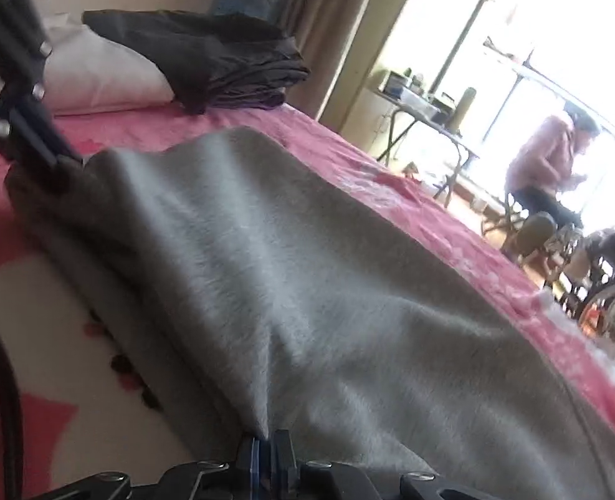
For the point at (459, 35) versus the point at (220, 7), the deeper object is the point at (459, 35).
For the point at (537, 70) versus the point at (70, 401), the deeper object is the point at (537, 70).
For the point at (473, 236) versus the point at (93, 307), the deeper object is the point at (473, 236).
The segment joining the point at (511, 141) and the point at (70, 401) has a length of 10.1 ft.
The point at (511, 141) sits 9.1 ft from the camera.
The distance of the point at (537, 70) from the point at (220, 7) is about 7.0 ft.
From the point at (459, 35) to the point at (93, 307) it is 8.3 ft.
